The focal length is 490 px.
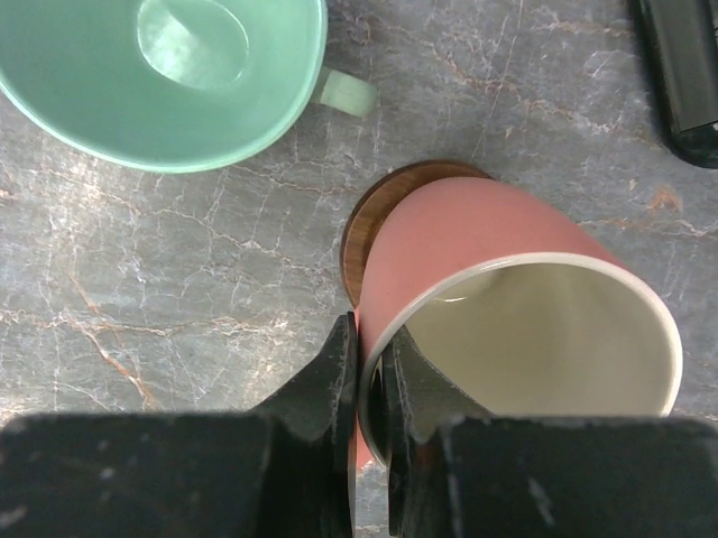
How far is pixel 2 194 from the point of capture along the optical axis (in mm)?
203

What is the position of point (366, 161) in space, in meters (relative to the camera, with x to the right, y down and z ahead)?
(0.004, -0.048, 0.216)

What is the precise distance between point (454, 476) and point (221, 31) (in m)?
0.205

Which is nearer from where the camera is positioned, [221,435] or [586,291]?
[221,435]

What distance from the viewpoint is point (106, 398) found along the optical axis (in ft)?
0.767

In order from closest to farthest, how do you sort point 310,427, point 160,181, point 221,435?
point 221,435 → point 310,427 → point 160,181

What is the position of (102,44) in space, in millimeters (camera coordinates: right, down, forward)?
(-93, -82, 179)

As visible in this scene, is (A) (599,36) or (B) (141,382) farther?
(B) (141,382)

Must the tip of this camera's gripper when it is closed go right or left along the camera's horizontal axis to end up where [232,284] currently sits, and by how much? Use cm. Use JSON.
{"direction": "left", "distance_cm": 6.2}

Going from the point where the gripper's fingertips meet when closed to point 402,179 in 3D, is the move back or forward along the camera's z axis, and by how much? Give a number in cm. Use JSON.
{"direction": "forward", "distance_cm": 6.4}

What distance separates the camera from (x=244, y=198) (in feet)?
0.704

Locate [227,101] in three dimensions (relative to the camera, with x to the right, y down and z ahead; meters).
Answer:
(-0.053, -0.068, 0.198)

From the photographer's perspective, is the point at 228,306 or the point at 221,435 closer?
the point at 221,435

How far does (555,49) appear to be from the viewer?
21.2 cm

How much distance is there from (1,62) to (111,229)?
0.284 feet

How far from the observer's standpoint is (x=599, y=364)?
0.475 feet

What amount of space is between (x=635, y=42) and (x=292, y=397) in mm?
227

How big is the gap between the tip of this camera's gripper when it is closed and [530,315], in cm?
6.7

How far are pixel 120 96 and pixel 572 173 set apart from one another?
0.640ft

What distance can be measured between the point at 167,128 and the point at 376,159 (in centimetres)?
8.8

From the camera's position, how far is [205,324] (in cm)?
22.9

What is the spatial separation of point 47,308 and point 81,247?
33 millimetres

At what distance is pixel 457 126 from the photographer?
8.52 inches

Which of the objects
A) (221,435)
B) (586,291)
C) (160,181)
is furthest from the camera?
(160,181)

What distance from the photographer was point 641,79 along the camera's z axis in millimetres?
220

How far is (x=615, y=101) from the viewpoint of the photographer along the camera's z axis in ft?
0.727

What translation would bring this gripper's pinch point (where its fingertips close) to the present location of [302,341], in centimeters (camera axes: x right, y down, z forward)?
(-3.2, 1.8, 8.8)
